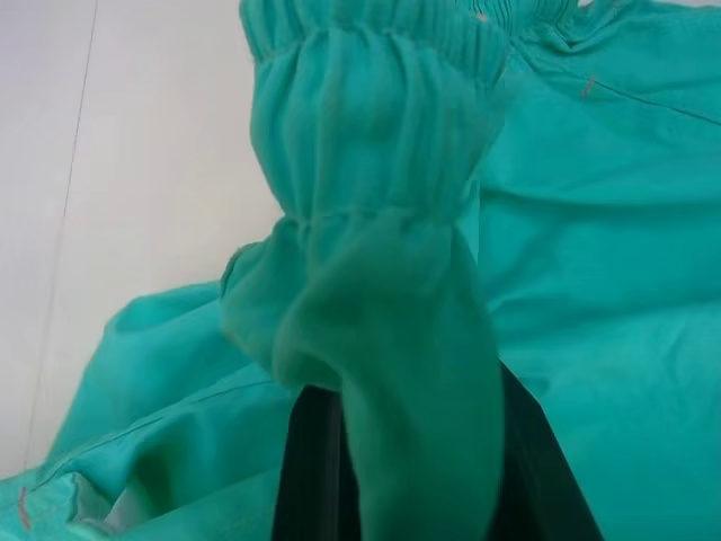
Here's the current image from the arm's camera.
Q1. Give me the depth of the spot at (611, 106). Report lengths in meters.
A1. Approximately 0.166 meters.

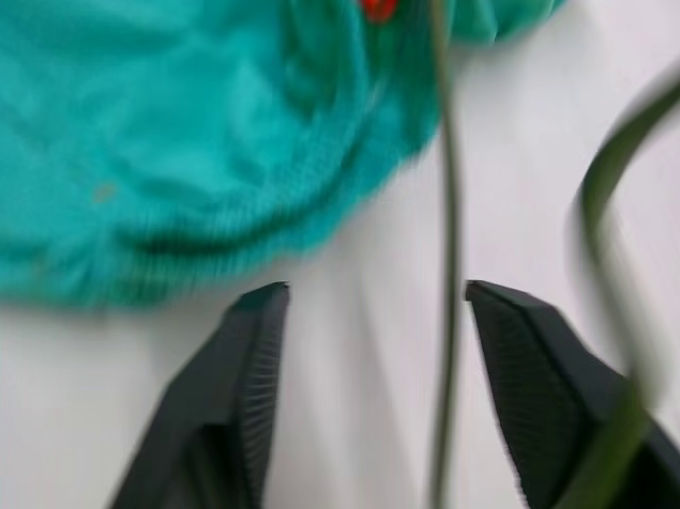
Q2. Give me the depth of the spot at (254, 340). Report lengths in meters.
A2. Approximately 0.071 meters.

